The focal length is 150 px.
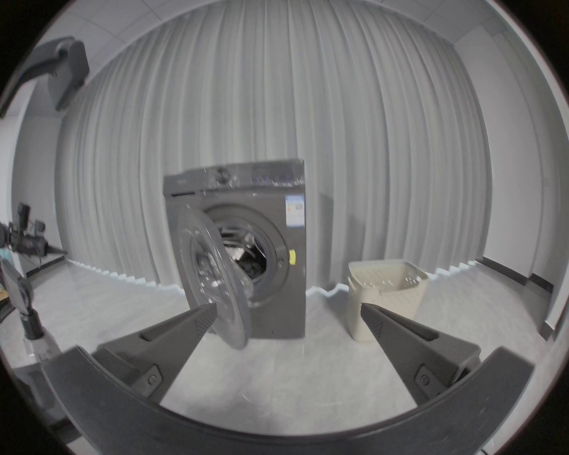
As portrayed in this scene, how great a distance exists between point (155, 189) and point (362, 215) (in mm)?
1528

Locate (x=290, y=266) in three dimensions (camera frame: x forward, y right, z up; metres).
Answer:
(0.593, 0.025, -0.156)

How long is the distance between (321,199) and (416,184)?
730mm

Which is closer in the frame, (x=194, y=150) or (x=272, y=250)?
(x=272, y=250)

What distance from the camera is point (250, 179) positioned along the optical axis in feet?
1.710

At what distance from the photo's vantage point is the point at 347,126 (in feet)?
2.753

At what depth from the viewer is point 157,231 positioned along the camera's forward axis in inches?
40.41

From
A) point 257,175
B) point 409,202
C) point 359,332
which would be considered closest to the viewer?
point 257,175

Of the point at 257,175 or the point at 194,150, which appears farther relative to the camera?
the point at 194,150

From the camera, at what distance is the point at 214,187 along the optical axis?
20.70 inches

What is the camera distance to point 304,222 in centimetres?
55.7

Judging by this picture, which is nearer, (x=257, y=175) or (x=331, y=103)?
(x=257, y=175)

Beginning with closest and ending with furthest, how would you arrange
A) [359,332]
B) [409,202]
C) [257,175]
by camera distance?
[257,175] < [359,332] < [409,202]

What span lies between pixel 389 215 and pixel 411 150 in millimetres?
513

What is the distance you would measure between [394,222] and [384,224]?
0.238 feet

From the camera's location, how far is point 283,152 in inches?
35.52

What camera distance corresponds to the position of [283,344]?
0.661m

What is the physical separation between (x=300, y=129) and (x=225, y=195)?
0.643m

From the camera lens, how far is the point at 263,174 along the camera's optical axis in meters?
0.520

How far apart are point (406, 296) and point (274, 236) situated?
0.648 metres

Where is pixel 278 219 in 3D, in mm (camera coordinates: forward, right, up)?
(556, -21, 27)

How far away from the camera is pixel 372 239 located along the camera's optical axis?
0.983m

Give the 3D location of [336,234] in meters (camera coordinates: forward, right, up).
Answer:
(0.996, 0.345, -0.048)
